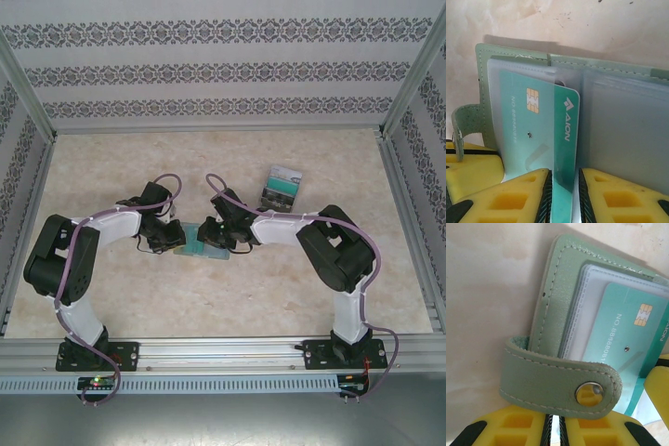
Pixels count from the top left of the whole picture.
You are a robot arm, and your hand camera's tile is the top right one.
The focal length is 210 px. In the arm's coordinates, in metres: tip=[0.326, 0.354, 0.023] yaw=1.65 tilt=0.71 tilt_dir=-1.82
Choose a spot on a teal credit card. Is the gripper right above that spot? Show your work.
Teal credit card: at (538, 124)
Where the gripper would land: (569, 175)
Gap right in the picture: about -0.018 m
Gap up in the picture: about 0.021 m
Picture right, in the arm's axes = (cos(yaw), sin(yaw)) = (cos(1.65), sin(1.65)) = (-0.079, 0.997)
Picture up, in the arm's axes = (-sin(yaw), cos(yaw)) = (-0.997, -0.079)
Move = gap right * picture right + gap up * picture up = -0.018 * (-0.079, 0.997) + 0.021 * (-0.997, -0.079) = (-0.020, -0.020) m
Goal = tip + move = (0.326, 0.354) + (-0.020, -0.020) = (0.306, 0.334) m
Distance to move = sqrt((-0.020)^2 + (-0.020)^2) = 0.028 m
Lined up (within 0.02 m)? 0.028 >= 0.02, so no
